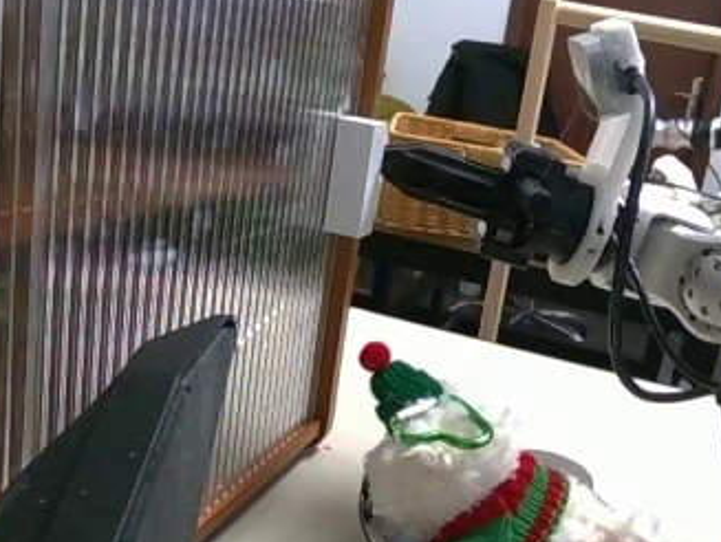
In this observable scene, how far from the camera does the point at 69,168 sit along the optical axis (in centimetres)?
25.6

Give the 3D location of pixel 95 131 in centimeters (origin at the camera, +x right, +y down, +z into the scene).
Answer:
(-7.6, -4.1, 26.2)

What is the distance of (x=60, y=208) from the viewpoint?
0.255 m

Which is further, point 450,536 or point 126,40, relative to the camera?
point 450,536

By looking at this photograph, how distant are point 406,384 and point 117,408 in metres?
0.294

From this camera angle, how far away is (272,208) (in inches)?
15.11

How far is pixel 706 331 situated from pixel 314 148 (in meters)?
0.208

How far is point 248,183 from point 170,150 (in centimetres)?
6.0

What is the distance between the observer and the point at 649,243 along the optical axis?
16.94 inches

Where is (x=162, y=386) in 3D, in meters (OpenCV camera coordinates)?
(-0.019, 0.011, 0.086)

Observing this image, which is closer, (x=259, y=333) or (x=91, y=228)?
(x=91, y=228)

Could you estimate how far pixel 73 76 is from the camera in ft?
0.814

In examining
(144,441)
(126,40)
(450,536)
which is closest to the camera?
(144,441)

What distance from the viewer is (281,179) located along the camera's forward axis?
1.259 feet

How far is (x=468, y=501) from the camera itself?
354 millimetres

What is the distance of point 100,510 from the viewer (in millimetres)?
71

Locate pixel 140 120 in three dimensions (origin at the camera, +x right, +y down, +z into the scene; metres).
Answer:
(-0.068, -0.047, 0.281)

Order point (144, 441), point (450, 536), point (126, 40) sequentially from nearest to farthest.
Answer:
point (144, 441) < point (126, 40) < point (450, 536)

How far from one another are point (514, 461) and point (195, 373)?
11.32 inches

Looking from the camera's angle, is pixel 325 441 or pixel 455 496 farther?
pixel 325 441

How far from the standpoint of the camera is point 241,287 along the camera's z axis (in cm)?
37.8

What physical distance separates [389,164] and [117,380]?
1.237 ft

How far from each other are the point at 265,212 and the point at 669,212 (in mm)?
201
